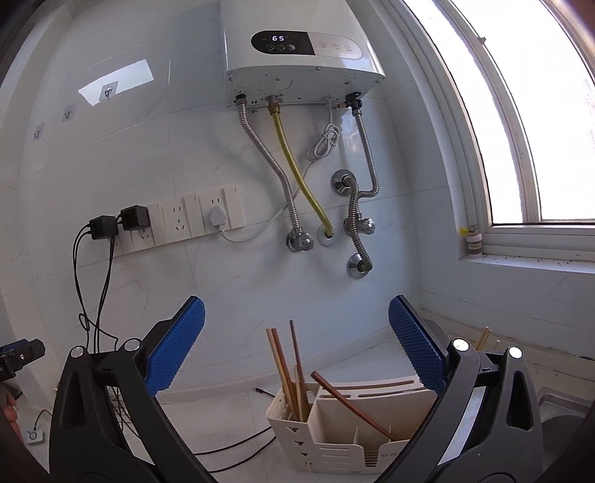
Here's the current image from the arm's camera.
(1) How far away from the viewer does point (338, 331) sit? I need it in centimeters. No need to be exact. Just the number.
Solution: 54
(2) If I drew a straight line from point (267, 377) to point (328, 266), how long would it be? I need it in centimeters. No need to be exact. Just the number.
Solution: 32
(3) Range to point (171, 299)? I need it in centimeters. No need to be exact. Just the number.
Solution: 44
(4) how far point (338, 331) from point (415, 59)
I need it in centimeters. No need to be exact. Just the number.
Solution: 80
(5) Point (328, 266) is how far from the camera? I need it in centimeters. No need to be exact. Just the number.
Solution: 53
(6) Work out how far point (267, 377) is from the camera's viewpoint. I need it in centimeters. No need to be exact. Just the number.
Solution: 49
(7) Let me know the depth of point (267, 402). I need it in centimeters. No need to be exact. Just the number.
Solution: 42
